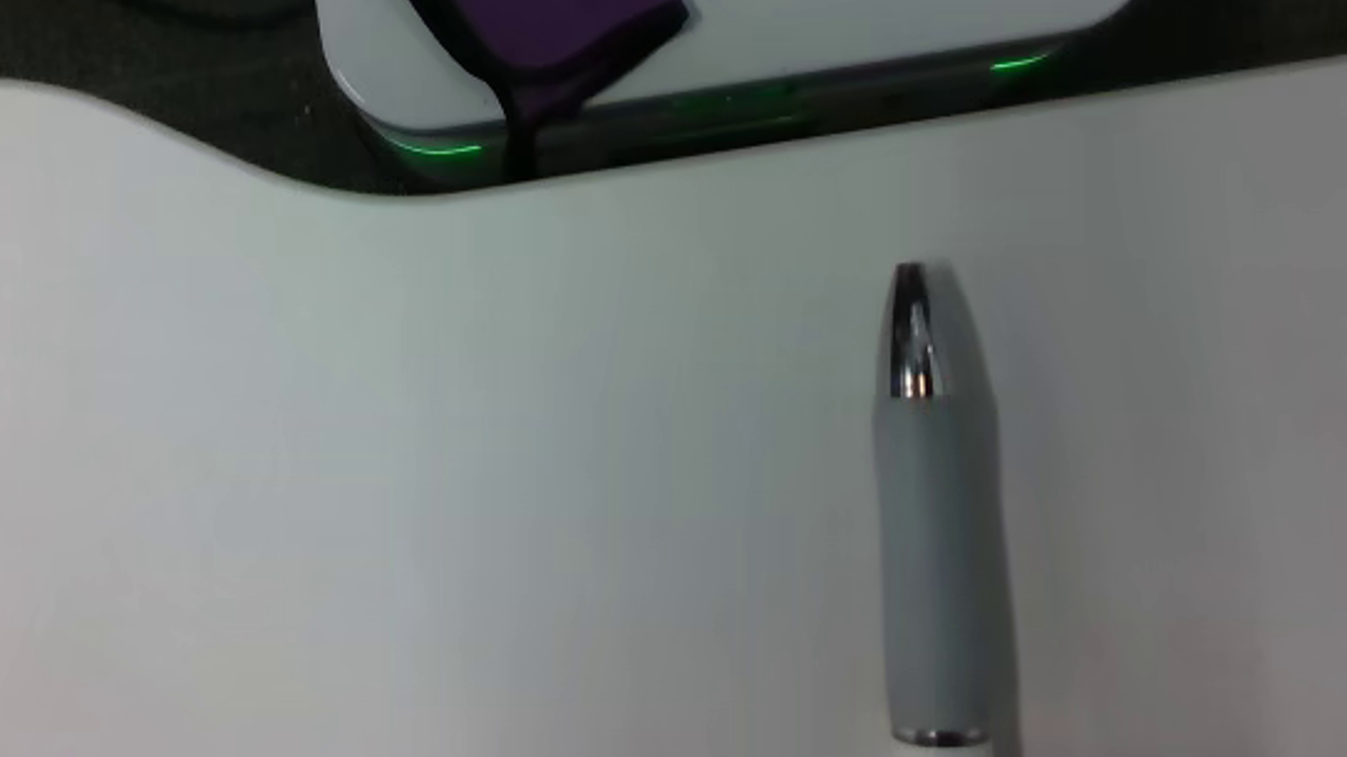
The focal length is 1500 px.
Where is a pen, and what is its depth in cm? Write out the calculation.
Location: (936, 651)
Opposite edges: (882, 541), (976, 535)
Apparent size = sqrt((976 - 882)^2 + (541 - 535)^2) = 94 px
True size: about 1.1 cm
Distance from the camera = focal length * true size / apparent size = 1500 * 1.1 / 94 = 17.6 cm
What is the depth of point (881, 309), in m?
0.189
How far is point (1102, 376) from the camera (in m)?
0.188
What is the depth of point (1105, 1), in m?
0.691
